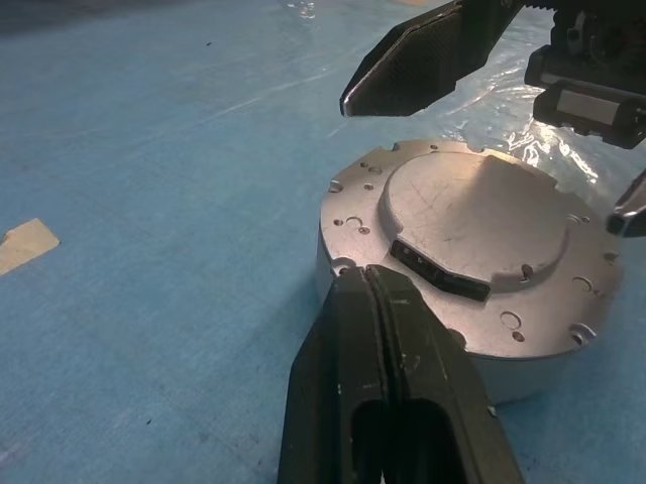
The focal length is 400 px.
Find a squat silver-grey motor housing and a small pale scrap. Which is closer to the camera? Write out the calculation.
Squat silver-grey motor housing: at (508, 256), depth ~ 11.0 cm
Small pale scrap: at (25, 242), depth ~ 17.0 cm
Depths: 11.0 < 17.0
Answer: squat silver-grey motor housing
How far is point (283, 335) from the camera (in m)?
0.141
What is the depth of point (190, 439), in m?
0.115
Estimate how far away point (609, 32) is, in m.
0.123
